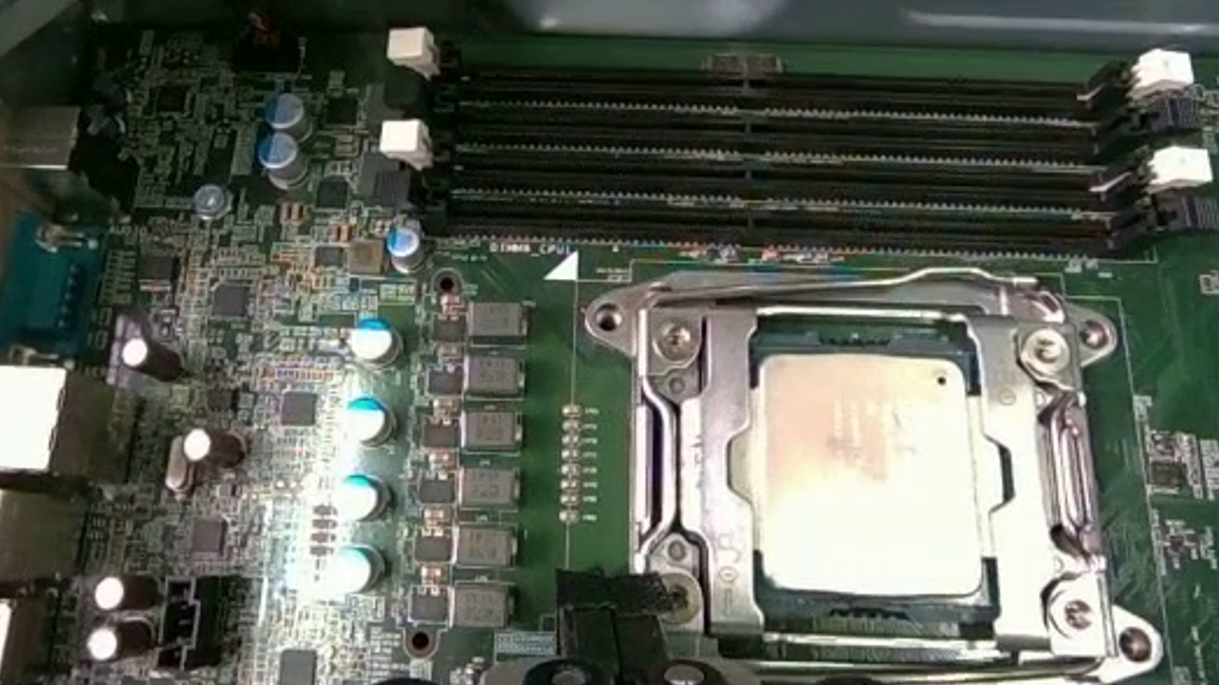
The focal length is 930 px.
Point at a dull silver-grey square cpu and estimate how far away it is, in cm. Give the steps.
Position in the image: (872, 471)
Edges: (730, 474), (973, 474)
Apparent size = 973 - 730 = 243 px
True size ≈ 4.3 cm
Distance from the camera = focal length * true size / apparent size = 930 * 4.3 / 243 = 16.5 cm
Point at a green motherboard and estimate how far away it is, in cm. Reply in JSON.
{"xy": [509, 453], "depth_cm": 17.3}
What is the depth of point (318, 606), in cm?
16.6
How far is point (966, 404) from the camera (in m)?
0.168
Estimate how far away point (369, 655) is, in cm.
16.3
